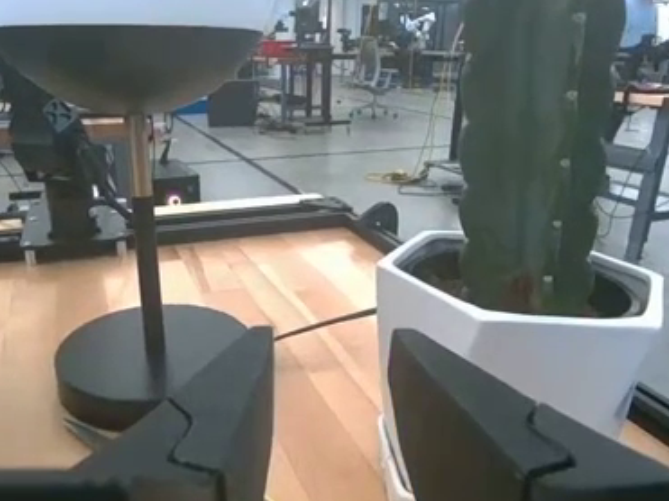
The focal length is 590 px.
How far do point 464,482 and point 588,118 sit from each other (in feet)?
0.772

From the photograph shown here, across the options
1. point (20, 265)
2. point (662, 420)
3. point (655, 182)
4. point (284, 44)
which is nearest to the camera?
point (662, 420)

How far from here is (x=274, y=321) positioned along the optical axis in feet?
1.824

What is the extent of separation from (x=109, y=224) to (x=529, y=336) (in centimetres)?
61.7

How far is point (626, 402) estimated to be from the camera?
0.936 feet

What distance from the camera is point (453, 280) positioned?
33.1cm

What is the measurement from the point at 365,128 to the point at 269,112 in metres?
0.873

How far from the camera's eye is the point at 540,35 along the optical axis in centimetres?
26.2

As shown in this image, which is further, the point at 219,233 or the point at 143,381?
the point at 219,233

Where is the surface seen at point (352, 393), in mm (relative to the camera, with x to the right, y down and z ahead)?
(13, 110, 447)

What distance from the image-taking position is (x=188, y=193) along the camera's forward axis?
2697mm

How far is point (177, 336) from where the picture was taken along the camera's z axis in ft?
1.510

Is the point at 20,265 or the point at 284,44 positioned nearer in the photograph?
the point at 20,265

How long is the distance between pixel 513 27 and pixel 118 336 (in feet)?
1.173

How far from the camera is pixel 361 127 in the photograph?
527.7 cm

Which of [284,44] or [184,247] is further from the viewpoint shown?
[284,44]

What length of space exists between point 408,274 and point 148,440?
26.6 cm

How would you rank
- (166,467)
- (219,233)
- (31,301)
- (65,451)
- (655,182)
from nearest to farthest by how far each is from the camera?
(166,467), (65,451), (31,301), (219,233), (655,182)

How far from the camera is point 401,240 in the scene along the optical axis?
0.771m

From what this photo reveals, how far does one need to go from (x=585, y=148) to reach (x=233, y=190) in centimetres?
343.4

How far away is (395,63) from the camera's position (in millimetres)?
5246

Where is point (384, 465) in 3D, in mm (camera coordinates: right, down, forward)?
(29, 129, 348)

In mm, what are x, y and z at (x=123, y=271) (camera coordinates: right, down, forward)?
(-250, 24, 667)
